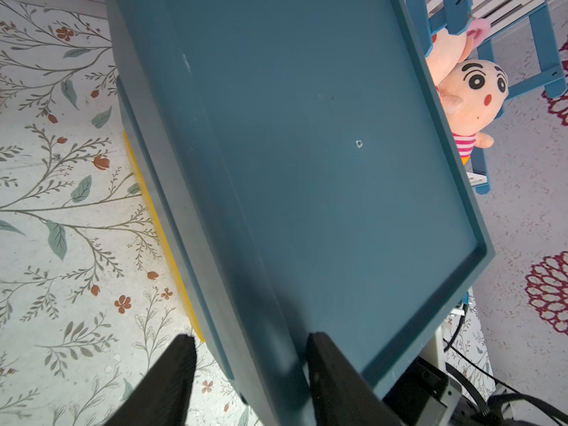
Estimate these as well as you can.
Q: the spot at column 126, row 267 vs the spot at column 167, row 130, which is further away
a) the spot at column 167, row 130
b) the spot at column 126, row 267
A: b
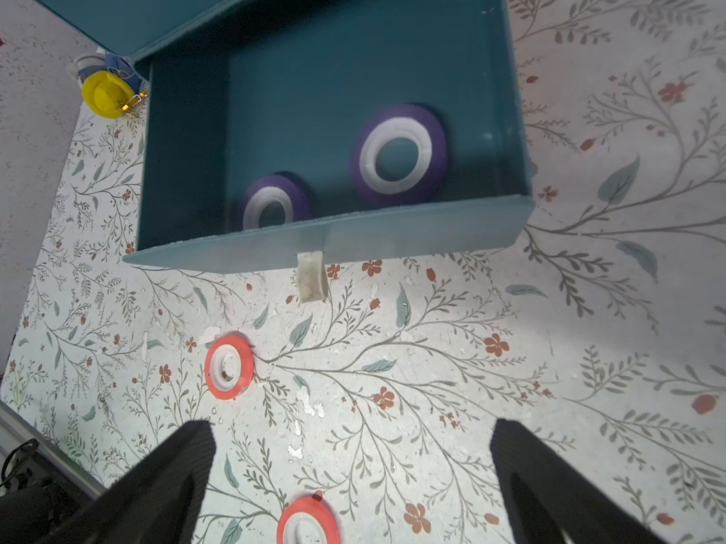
Q: the spot at column 437, row 183 vs the spot at column 585, row 428, which is further away
a) the spot at column 437, row 183
b) the spot at column 585, row 428
A: b
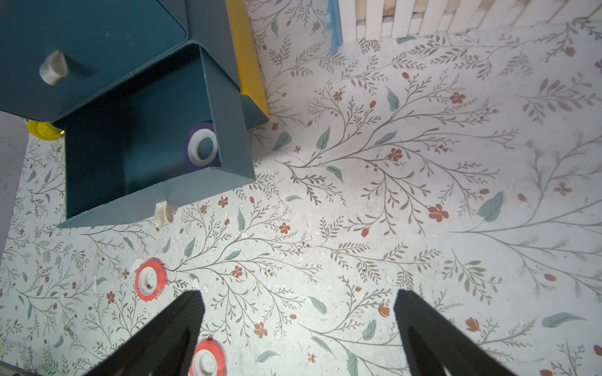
Q: the spot at column 172, row 183 vs the spot at column 426, row 330, which is further away
a) the spot at column 172, row 183
b) the spot at column 426, row 330
A: a
